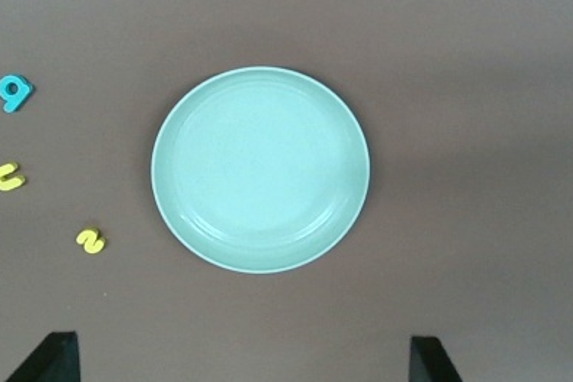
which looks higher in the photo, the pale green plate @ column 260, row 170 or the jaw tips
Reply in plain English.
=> In the photo, the pale green plate @ column 260, row 170 appears higher than the jaw tips.
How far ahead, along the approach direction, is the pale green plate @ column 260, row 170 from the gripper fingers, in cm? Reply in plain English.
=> Along the gripper's pointing direction, the pale green plate lies ahead of the fingertips by 37.6 centimeters.
